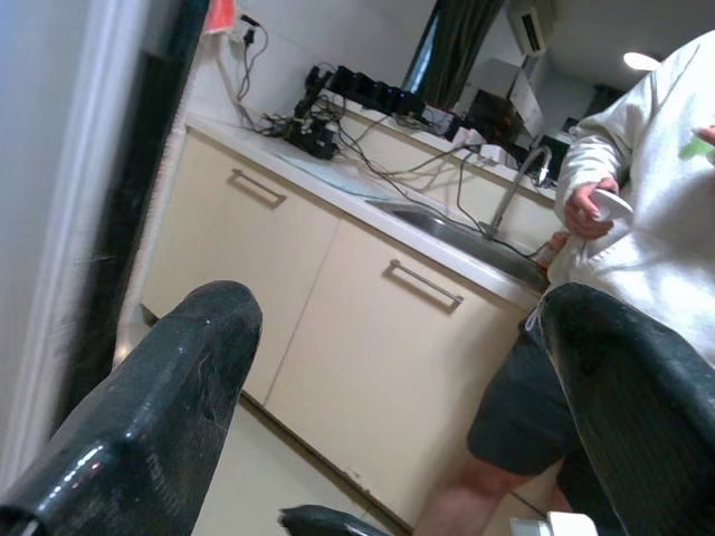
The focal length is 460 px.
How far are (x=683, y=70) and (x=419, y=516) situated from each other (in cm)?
103.4

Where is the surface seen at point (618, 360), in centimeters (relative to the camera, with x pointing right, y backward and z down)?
(4.1, -7.3, 1.5)

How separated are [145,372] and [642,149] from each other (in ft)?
2.879

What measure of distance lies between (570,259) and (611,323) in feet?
2.711

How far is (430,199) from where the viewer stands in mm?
1470

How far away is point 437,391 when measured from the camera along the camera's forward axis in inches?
39.75

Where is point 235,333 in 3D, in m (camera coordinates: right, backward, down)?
(-0.023, -0.081, 0.012)

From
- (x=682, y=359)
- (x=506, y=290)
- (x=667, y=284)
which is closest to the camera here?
(x=682, y=359)

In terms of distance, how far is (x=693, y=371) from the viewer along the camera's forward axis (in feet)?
0.210

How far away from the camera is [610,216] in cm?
72.2

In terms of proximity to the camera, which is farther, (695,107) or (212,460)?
(695,107)

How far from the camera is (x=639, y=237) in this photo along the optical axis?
734 mm

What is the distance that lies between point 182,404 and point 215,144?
4.095 feet

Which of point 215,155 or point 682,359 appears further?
point 215,155

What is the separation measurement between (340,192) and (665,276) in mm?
656

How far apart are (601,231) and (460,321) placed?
0.344 m

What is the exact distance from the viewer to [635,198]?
2.464 feet

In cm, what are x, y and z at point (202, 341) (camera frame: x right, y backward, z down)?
(-2.5, -7.2, 1.2)

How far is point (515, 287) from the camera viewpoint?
91.2 centimetres

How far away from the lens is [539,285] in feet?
3.238

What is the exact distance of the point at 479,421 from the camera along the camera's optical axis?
2.929 feet

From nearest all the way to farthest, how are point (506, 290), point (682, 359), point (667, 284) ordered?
point (682, 359), point (667, 284), point (506, 290)

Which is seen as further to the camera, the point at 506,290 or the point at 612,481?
the point at 506,290
